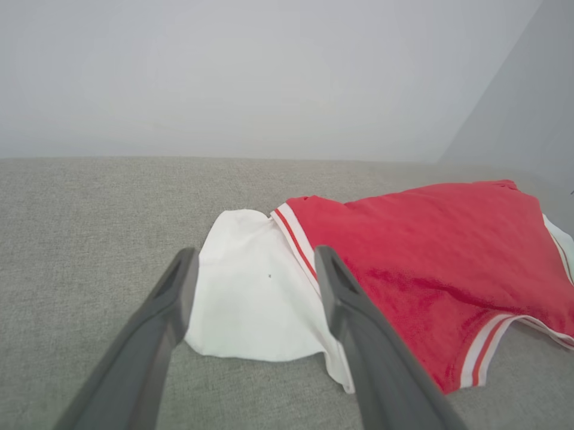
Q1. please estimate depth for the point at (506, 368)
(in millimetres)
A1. 224 mm

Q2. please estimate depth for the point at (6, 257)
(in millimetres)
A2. 197 mm

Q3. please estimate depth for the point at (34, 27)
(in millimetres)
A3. 323 mm

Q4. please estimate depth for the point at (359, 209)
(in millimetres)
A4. 284 mm

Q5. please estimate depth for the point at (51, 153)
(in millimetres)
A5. 435 mm

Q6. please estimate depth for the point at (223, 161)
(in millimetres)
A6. 342 mm

